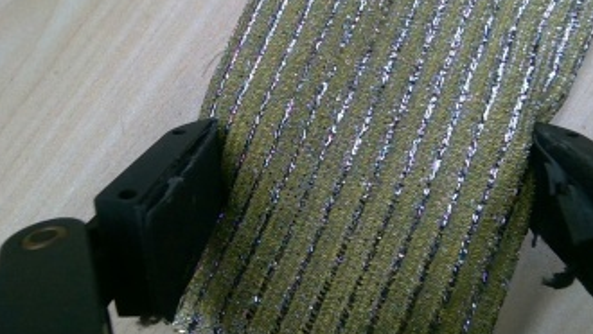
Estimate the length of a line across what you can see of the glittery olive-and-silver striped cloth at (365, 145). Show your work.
Real span ≈ 8.2 cm
Endpoints: (211, 86), (526, 208)
Apparent span = √((526 - 211)² + (208 - 86)²) = 338 px
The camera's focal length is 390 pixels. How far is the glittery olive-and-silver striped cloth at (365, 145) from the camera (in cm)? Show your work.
Depth = focal length · real span / apparent span = 390 · 8.2 / 338 = 9.5 cm
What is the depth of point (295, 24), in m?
0.101
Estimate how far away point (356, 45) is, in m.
0.098
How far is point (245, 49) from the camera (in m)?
0.102
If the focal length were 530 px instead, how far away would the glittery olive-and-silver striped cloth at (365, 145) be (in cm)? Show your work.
Depth = focal length · real span / apparent span = 530 · 8.2 / 338 = 12.9 cm
